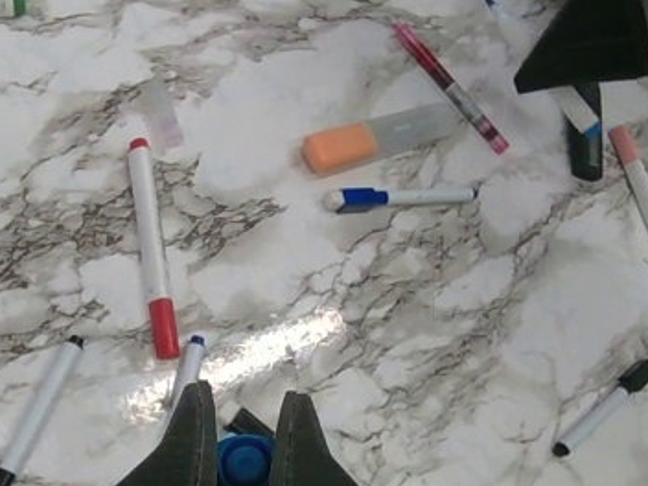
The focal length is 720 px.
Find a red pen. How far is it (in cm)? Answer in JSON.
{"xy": [413, 43], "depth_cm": 49.7}
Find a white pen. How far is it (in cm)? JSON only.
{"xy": [641, 374], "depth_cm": 48.0}
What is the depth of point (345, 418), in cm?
40.3
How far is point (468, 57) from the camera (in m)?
0.521
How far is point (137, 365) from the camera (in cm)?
36.8
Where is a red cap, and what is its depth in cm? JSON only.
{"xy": [166, 347], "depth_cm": 36.9}
